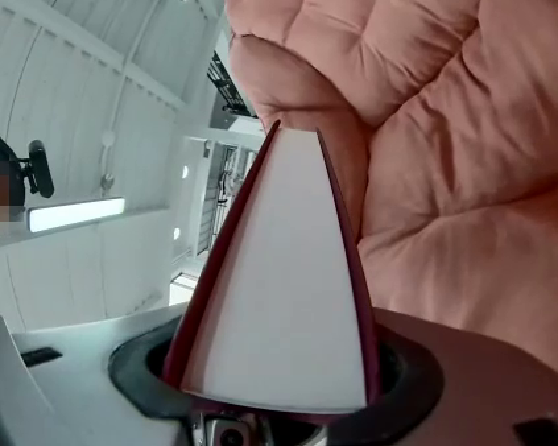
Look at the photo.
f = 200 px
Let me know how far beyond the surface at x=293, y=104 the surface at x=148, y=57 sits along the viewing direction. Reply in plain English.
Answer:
The additional distance from the camera to the surface at x=148, y=57, beyond the surface at x=293, y=104, is 4.9 feet.
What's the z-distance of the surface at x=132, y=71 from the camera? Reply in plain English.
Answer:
Measured from the camera, the surface at x=132, y=71 is 5.4 feet away.
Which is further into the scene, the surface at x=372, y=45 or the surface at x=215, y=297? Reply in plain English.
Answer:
Comparing how far the surface at x=372, y=45 and the surface at x=215, y=297 are from the camera, the farther is the surface at x=372, y=45.
